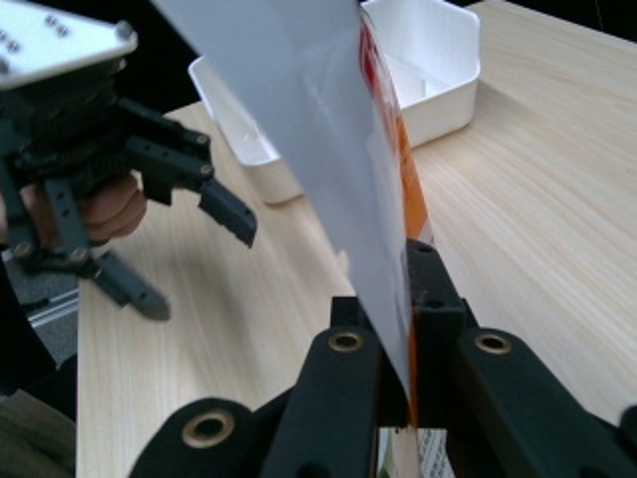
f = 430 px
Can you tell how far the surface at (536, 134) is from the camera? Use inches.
about 14.4 in
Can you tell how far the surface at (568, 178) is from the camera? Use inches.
about 12.6 in
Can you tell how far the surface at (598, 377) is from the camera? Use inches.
about 8.5 in
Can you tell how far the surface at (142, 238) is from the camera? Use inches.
about 15.2 in
